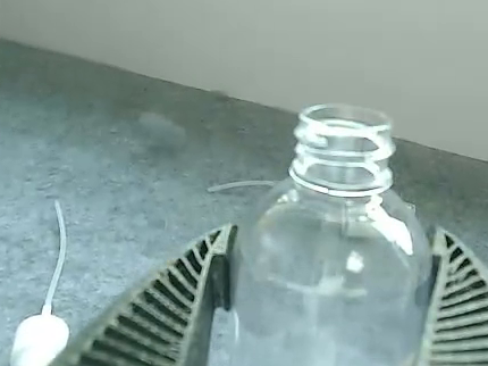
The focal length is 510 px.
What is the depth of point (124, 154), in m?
0.405
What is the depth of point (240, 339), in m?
0.121
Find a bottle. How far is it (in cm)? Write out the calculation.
Position in the image: (330, 258)
Edge pixels: (230, 258), (430, 258)
Apparent span = 430 - 230 = 200 px
True span: about 4.5 cm
Distance = focal length * true span / apparent span = 510 * 4.5 / 200 = 11.5 cm
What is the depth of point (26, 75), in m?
0.520
